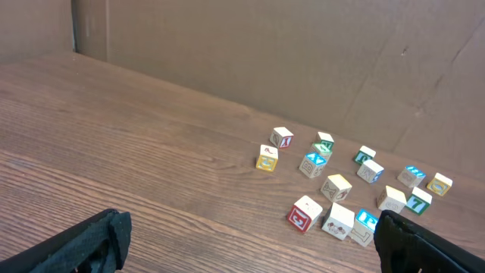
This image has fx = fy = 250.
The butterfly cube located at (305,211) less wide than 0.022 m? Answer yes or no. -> no
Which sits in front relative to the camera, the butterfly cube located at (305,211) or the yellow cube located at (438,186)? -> The butterfly cube is closer.
